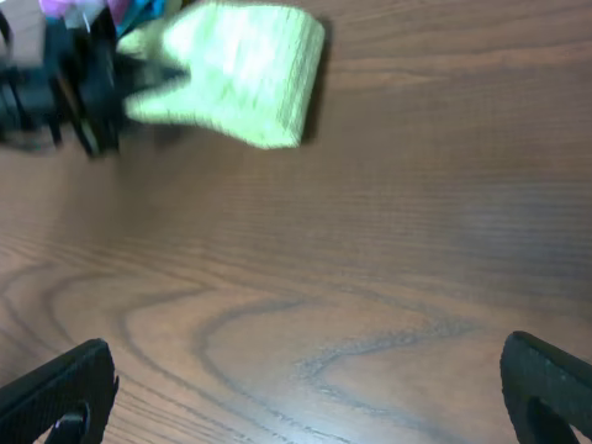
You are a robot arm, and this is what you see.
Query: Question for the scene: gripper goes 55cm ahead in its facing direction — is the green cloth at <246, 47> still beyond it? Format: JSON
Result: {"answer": false}
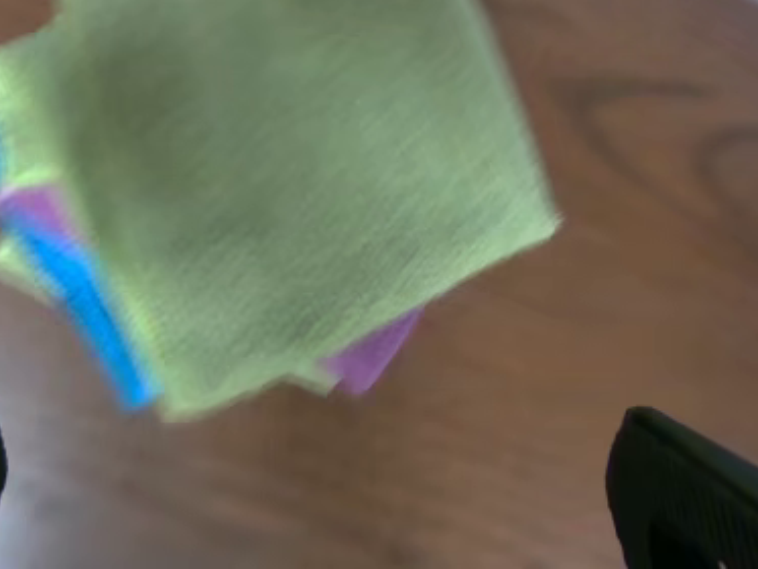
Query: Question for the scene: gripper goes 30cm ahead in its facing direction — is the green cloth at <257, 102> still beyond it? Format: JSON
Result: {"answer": false}
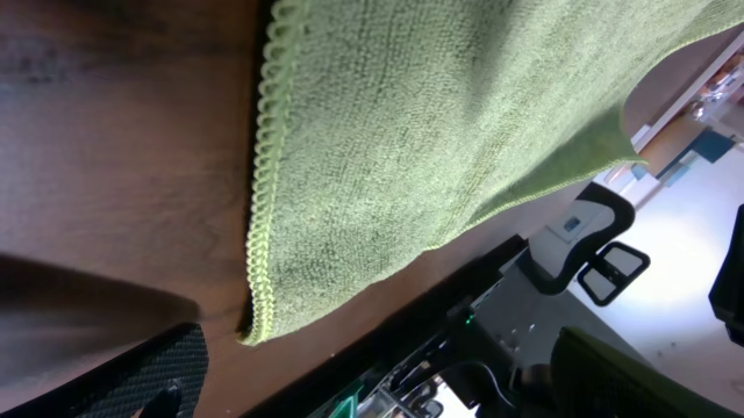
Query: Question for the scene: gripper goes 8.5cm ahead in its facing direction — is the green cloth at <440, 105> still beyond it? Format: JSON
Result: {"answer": false}
